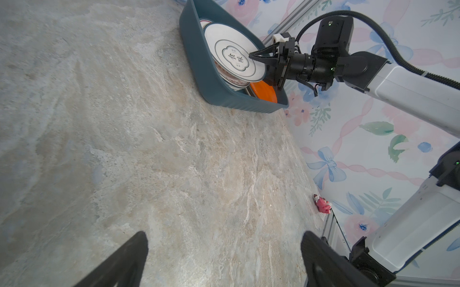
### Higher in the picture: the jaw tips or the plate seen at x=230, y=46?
the plate seen at x=230, y=46

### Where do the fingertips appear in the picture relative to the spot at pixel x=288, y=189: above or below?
below

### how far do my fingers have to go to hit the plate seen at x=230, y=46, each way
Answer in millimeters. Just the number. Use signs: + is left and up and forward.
[-11, 116, 415]

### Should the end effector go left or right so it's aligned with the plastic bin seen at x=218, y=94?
left

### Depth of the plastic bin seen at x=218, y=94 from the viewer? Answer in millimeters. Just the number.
315

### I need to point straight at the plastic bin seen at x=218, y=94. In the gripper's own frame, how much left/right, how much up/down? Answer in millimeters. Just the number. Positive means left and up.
[17, 31]

